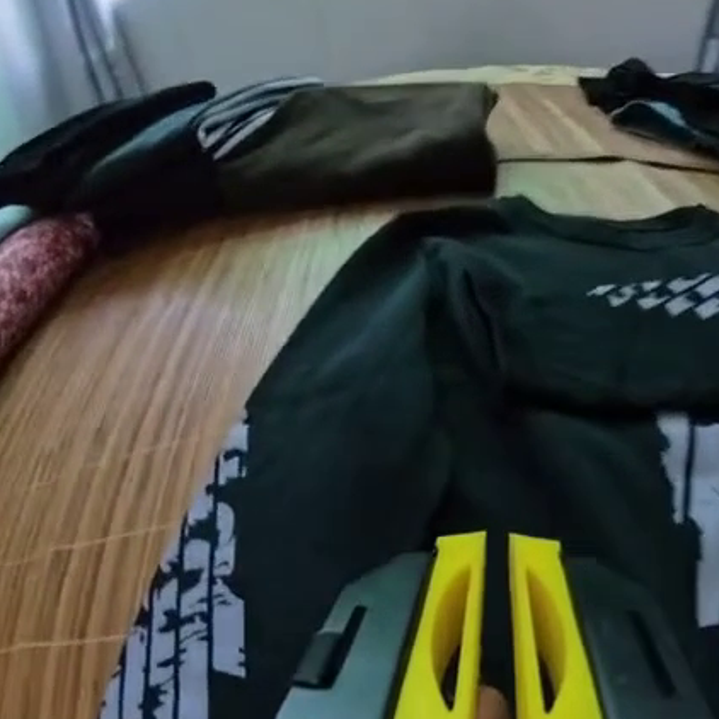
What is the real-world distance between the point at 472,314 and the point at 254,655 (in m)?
0.235

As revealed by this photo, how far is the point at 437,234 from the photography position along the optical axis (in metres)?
0.426

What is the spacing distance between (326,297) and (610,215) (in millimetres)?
302

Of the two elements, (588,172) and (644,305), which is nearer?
(644,305)

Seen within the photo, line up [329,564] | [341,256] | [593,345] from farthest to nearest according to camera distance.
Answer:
[341,256] → [593,345] → [329,564]

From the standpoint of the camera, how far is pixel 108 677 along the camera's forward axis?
21.0cm

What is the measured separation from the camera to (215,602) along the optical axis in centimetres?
21.9

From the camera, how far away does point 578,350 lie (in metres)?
0.285

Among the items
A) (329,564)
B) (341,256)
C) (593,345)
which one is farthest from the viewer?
(341,256)

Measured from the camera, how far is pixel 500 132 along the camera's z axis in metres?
0.723

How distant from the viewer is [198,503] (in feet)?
0.901

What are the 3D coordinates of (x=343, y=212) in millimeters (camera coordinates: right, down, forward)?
(-23, -164, 555)

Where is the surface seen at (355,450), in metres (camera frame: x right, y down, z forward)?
(-0.003, 0.047, 0.253)

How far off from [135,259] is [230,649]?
55.9 centimetres

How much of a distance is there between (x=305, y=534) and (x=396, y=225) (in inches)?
11.35

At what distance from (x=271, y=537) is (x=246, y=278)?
306 millimetres

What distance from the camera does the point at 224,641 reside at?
0.201 m

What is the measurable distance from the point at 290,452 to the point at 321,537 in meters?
0.065

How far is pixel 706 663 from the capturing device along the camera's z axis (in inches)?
5.20

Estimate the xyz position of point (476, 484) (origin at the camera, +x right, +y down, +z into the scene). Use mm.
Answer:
(56, 60, 226)

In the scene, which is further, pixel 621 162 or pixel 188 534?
pixel 621 162

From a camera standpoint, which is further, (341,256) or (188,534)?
(341,256)

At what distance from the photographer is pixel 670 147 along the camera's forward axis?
2.079 feet
